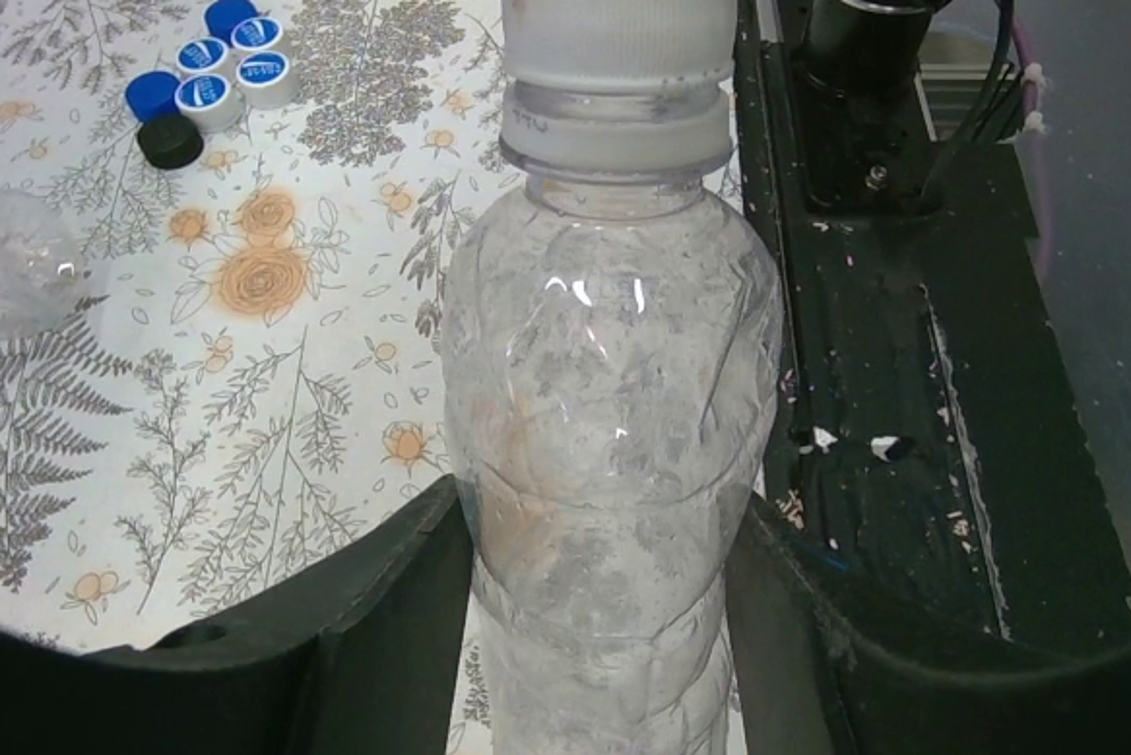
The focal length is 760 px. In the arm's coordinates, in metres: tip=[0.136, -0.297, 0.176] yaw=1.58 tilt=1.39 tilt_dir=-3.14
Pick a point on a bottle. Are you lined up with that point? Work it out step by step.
Bottle: pixel (613, 297)
Spot straight below the gripper: (598, 498)
Error right in the image ≈ 0.003 m
Error up in the image ≈ 0.007 m
Image right, in the arm's axes = (cos(yaw), sin(yaw)) = (cos(1.58), sin(1.58)) = (-0.009, 1.000)
Image up, in the arm's axes = (-sin(yaw), cos(yaw)) = (-1.000, -0.009)
Move = error right · image right + error up · image up = 0.003 · (-0.009, 1.000) + 0.007 · (-1.000, -0.009) = (-0.007, 0.003) m
Goal = tip + move = (0.136, -0.297) + (-0.007, 0.003) = (0.129, -0.294) m
Distance to move = √((-0.007)² + 0.003²) = 0.008 m
Lined up (within 0.02 m)? 0.008 < 0.02, so yes
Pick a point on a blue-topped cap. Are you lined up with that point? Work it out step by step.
Blue-topped cap: pixel (152, 90)
Spot straight below the gripper: (598, 498)
Error right in the image ≈ -0.245 m
Error up in the image ≈ 0.291 m
Image right, in the arm's axes = (cos(yaw), sin(yaw)) = (cos(1.58), sin(1.58)) = (-0.009, 1.000)
Image up, in the arm's axes = (-sin(yaw), cos(yaw)) = (-1.000, -0.009)
Move = error right · image right + error up · image up = -0.245 · (-0.009, 1.000) + 0.291 · (-1.000, -0.009) = (-0.289, -0.248) m
Goal = tip + move = (0.136, -0.297) + (-0.289, -0.248) = (-0.153, -0.545) m
Distance to move = √((-0.289)² + (-0.248)²) = 0.381 m
Lined up (within 0.02 m)? 0.381 ≥ 0.02, so no
